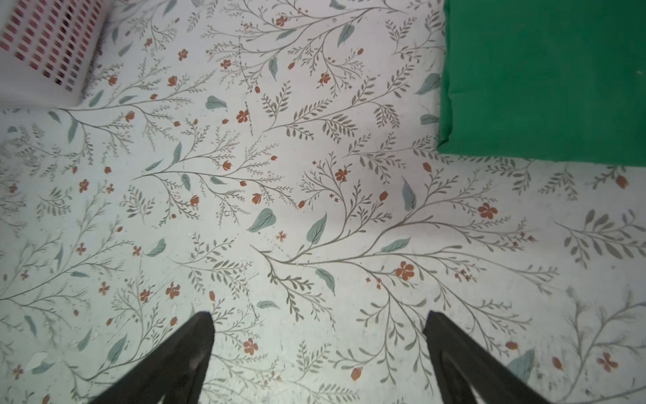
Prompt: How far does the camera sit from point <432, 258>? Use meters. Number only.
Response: 0.207

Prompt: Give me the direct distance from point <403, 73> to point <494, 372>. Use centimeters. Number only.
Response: 25.9

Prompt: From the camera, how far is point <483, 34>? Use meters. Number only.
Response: 0.203

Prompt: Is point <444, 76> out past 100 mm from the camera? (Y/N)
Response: Y

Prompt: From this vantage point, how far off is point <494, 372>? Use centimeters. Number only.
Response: 6.2

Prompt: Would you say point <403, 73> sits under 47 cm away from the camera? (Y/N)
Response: Y

